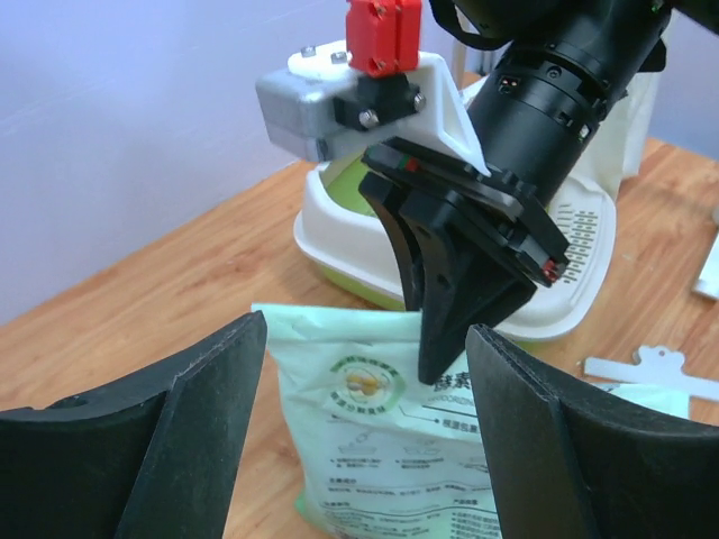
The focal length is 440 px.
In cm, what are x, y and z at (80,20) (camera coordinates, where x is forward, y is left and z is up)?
(48.1, 31.8, 28.1)

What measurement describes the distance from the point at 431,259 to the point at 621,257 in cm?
50.7

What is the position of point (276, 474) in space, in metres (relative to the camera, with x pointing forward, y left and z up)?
(0.439, 0.090, -0.202)

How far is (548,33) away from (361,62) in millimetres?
105

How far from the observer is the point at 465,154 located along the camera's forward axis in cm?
16.1

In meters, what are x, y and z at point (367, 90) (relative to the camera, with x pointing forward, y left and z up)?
(0.132, 0.000, 0.055)

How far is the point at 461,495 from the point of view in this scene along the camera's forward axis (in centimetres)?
30.6

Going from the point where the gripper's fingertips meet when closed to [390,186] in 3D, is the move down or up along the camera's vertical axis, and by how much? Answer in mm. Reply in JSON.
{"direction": "up", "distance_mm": 55}

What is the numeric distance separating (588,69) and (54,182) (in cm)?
61.3

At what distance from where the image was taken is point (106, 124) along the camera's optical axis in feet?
1.82

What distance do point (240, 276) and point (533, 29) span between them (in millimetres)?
512

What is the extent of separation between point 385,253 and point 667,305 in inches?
14.15

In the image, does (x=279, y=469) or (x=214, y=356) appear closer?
(x=214, y=356)

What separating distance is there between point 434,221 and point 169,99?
0.56 m

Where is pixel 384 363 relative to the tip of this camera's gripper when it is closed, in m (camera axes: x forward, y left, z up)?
(0.094, -0.011, -0.031)

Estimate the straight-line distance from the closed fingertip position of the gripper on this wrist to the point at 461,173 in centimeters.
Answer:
6.9

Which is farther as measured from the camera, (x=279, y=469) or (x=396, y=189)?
(x=279, y=469)

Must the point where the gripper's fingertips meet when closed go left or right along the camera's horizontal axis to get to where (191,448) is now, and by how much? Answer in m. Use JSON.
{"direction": "left", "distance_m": 0.036}

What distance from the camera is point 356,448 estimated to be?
281 millimetres

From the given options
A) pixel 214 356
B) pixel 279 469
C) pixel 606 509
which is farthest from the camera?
pixel 279 469

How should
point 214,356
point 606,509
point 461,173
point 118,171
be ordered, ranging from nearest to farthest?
point 606,509 < point 214,356 < point 461,173 < point 118,171

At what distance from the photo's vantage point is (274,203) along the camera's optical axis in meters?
0.72

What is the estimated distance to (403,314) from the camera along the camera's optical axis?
22.9cm

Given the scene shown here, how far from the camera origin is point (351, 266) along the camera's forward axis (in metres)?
0.50

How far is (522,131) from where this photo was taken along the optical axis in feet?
0.60

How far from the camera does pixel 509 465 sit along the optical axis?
0.10m

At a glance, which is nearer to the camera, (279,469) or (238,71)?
(279,469)
